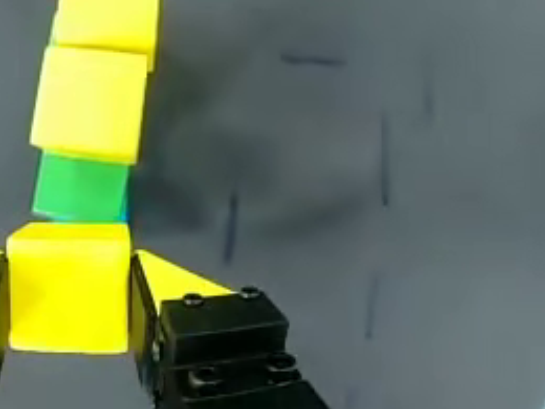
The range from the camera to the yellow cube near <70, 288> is 9 centimeters.
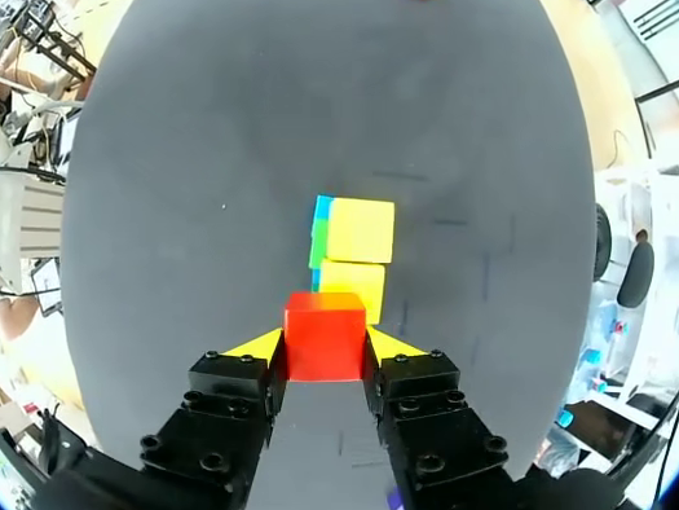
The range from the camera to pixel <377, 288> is 13 centimeters.
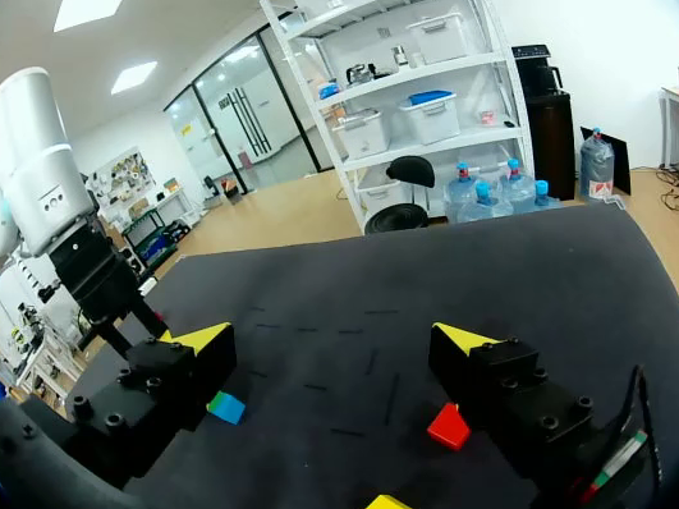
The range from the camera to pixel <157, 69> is 248 centimeters.
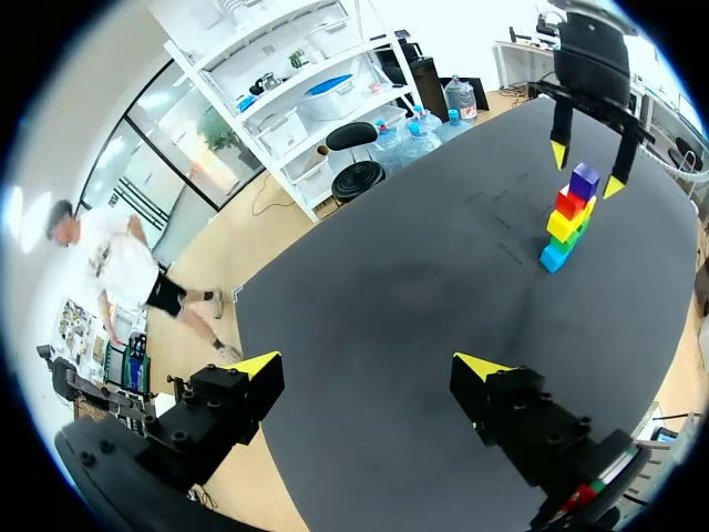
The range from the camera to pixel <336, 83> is 110 centimeters.
